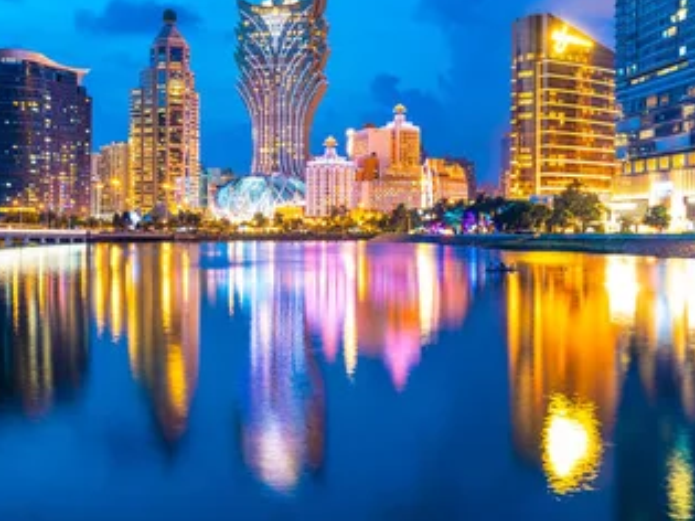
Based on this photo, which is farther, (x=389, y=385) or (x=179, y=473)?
(x=389, y=385)

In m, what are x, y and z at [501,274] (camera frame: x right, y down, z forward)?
(11.38, 1.05, 68.35)

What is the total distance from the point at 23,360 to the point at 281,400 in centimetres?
972

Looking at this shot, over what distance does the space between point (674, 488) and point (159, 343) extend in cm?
1964

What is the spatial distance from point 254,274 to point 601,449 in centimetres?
5411

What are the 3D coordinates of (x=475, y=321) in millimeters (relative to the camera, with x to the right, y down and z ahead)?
(5203, 2482, 37747)

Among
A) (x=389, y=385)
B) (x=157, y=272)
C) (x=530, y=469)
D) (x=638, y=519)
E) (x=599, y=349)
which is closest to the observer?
(x=638, y=519)

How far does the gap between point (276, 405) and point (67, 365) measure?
27.0ft

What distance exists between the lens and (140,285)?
189 ft

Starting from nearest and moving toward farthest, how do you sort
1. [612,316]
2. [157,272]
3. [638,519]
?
[638,519] < [612,316] < [157,272]

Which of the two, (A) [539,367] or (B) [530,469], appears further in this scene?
(A) [539,367]

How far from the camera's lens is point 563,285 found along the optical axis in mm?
56392

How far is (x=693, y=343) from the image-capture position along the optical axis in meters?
30.3

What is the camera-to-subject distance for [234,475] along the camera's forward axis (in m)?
14.9

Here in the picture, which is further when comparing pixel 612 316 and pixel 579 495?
pixel 612 316

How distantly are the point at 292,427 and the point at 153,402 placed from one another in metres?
3.98

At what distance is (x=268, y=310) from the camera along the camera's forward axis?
136 feet

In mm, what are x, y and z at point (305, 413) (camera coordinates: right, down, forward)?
(-921, 3305, 19611)

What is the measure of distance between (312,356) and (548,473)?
1311 cm

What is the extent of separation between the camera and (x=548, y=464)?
619 inches

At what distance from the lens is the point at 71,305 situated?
143 feet

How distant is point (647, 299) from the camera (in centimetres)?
4641

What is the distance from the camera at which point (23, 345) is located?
29.4 meters
